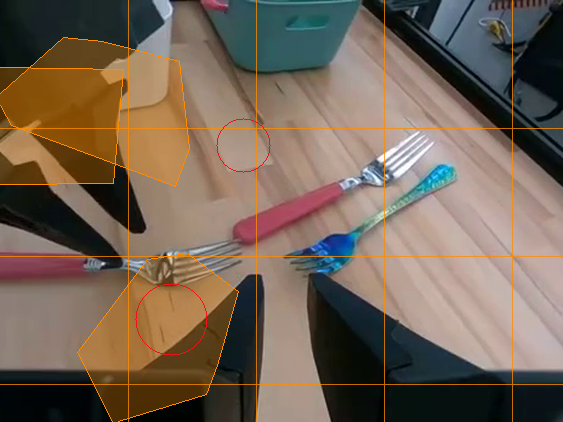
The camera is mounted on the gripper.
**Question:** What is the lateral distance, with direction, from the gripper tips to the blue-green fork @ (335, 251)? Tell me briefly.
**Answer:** 48 mm to the right, approximately.

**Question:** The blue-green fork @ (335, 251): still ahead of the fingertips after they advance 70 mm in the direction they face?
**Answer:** Yes.

